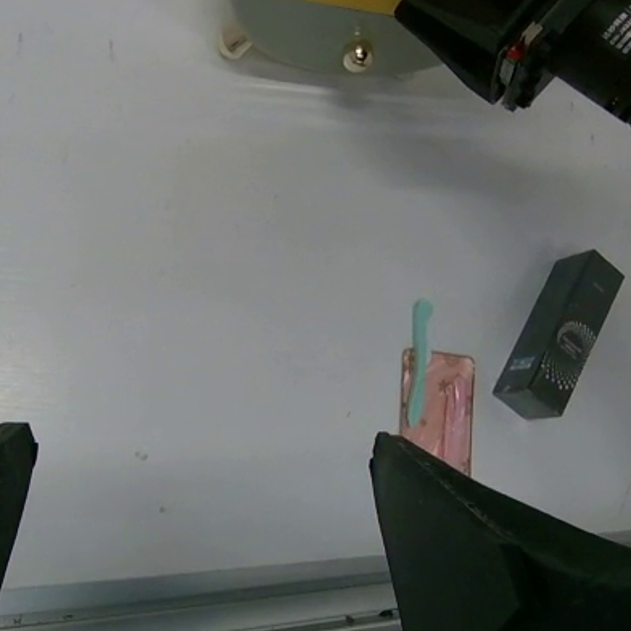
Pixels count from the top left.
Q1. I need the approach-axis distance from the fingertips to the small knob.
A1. 38.0 cm

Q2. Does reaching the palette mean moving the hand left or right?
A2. right

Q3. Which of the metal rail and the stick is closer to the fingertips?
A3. the metal rail

